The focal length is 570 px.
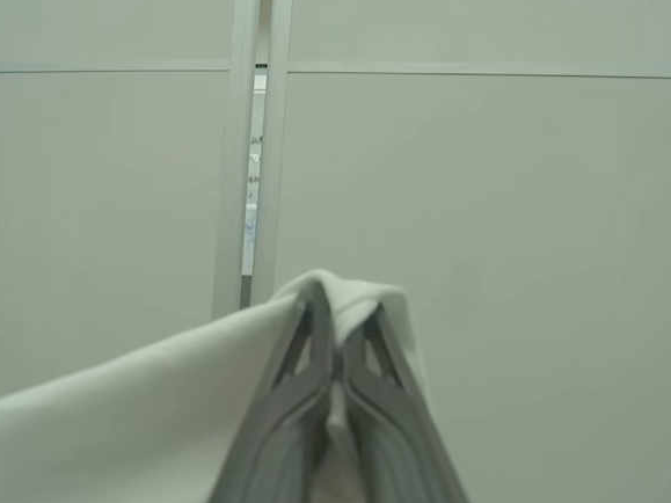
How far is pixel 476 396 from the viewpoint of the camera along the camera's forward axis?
0.761 metres

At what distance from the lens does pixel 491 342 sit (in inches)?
30.24

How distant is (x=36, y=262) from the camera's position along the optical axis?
0.803 m

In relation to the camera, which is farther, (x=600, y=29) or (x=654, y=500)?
(x=600, y=29)

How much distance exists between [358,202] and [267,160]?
0.478 feet

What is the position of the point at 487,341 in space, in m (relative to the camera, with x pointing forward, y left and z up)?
(0.769, -0.203, -0.121)

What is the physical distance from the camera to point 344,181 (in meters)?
0.815

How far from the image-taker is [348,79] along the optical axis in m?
0.833

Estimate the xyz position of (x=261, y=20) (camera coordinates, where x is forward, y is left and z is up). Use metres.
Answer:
(0.855, 0.110, 0.345)

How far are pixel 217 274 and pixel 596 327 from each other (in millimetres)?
511

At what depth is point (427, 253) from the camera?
2.599 ft

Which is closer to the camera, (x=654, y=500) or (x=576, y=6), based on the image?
(x=654, y=500)

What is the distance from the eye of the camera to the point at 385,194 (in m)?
0.808

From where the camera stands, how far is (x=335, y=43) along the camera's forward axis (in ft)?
2.763

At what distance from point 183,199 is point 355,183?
245mm

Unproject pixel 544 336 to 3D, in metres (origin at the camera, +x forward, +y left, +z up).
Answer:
(0.764, -0.277, -0.114)

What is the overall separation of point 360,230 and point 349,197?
5.0cm

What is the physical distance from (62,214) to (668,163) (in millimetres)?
846

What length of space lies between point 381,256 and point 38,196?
0.502 meters

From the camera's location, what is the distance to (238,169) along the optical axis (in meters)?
0.810
